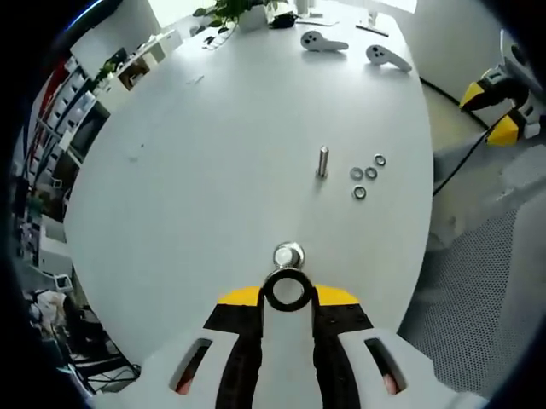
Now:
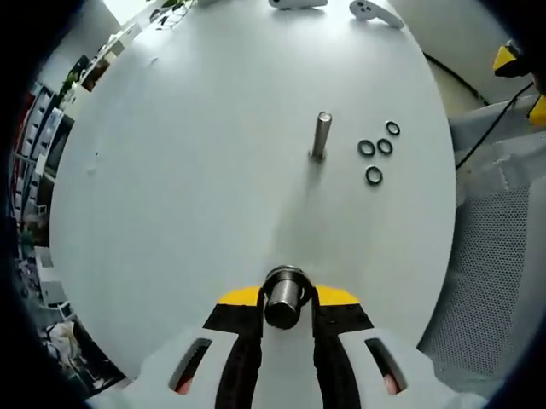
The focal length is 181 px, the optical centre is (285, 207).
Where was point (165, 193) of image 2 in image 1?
[205, 187]
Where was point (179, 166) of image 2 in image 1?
[220, 169]
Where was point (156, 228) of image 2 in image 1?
[193, 211]
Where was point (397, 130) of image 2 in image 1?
[383, 162]
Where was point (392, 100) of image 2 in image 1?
[385, 138]
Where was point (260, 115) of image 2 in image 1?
[284, 143]
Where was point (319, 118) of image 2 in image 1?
[321, 149]
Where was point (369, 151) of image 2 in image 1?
[359, 175]
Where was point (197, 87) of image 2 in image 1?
[238, 112]
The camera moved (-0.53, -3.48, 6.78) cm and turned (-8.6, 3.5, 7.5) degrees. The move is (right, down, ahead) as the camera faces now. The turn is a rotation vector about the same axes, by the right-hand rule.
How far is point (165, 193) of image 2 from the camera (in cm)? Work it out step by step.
In image 1: (205, 187)
Lens distortion: too large to triangulate
Depth by eye ≈ 17.0 cm
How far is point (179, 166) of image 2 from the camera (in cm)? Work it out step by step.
In image 1: (220, 169)
Lens distortion: too large to triangulate
Depth by eye ≈ 17.3 cm
